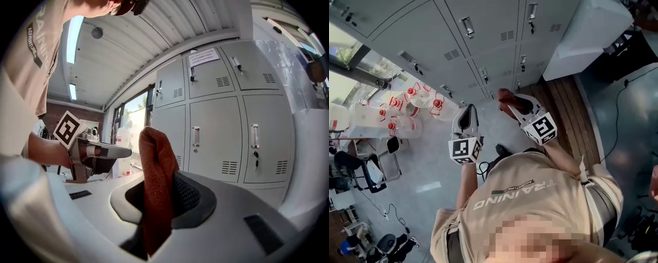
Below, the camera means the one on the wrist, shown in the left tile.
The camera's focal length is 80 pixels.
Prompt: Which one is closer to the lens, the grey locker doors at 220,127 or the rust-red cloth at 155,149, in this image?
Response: the rust-red cloth

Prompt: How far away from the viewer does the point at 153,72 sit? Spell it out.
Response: one hundred fifty centimetres

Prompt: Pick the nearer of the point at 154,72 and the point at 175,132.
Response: the point at 175,132

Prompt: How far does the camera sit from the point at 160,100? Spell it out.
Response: sixty centimetres

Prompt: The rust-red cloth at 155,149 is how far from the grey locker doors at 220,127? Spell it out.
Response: thirty-seven centimetres

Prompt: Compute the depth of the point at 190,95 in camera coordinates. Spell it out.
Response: forty-five centimetres

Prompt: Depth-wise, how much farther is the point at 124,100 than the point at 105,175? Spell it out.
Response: one hundred five centimetres

